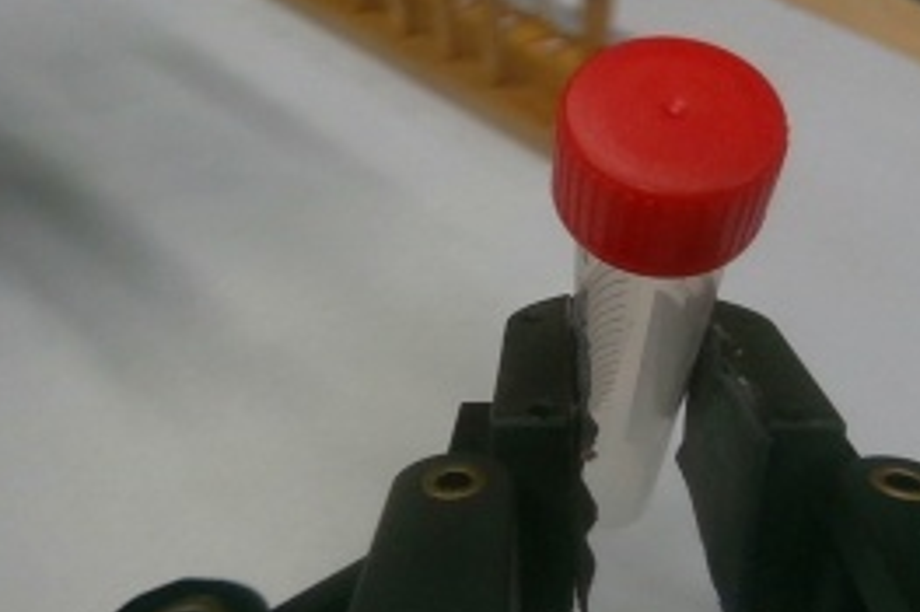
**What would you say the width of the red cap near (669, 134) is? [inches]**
0.7 in

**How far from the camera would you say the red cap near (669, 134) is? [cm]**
5.9 cm

